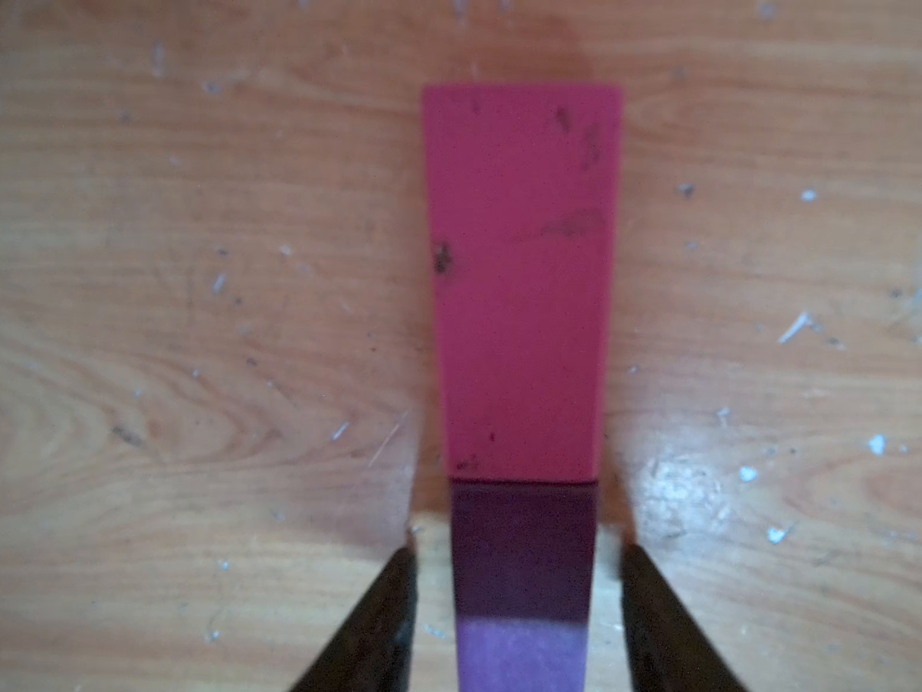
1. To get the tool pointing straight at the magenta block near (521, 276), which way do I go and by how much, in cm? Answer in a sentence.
It needs 0.0 cm to the right and 6.8 cm up.
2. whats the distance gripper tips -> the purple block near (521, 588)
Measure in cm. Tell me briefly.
Around 1.6 cm, I'd say.
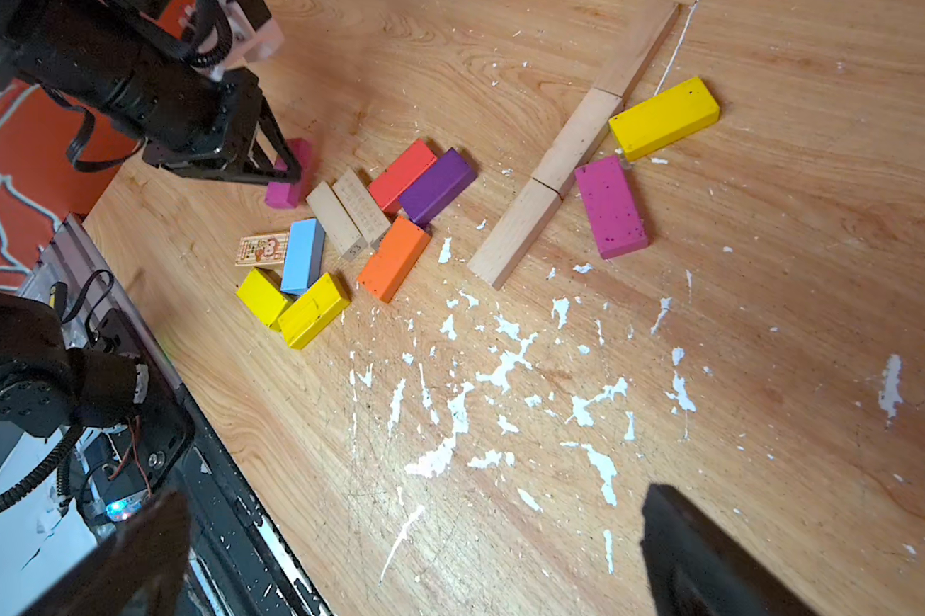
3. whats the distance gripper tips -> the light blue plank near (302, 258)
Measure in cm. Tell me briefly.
Around 33.3 cm, I'd say.
